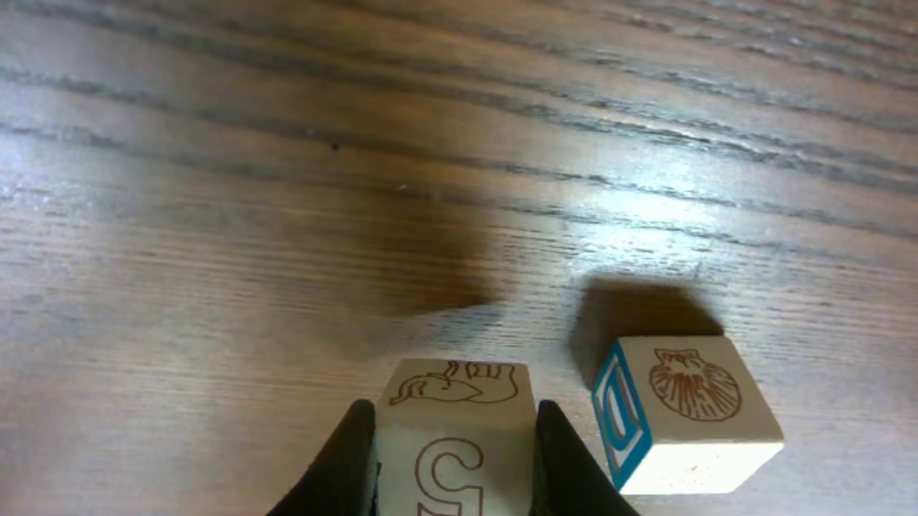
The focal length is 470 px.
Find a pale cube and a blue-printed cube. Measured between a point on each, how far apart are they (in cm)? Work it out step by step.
Pale cube: at (458, 394), depth ≈ 9.2 cm
Blue-printed cube: at (689, 416), depth ≈ 10.5 cm
Gap across the image ≈ 5.3 cm
Depth gap = 10.5 - 9.2 = 1.3 cm
Straight-line distance = √(gap across the image² + depth gap²) = √(5.3² + 1.3²) = 5.5 cm
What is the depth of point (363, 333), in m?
0.120
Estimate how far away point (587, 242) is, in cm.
10.3
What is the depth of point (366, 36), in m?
0.072
